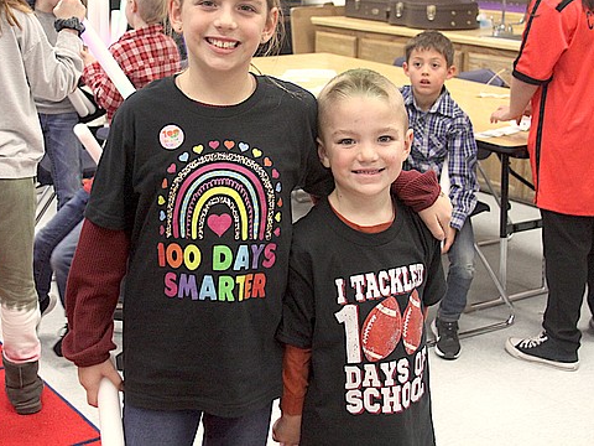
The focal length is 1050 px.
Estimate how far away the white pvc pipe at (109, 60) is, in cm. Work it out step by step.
Opposite edges: (82, 23), (133, 93)
Physical size ≈ 24.8 cm
Size in pixels = √((133 − 82)² + (93 − 23)²) = 87 px
Depth = focal length × physical size / size in pixels = 1050 × 24.8 / 87 = 299.3 cm
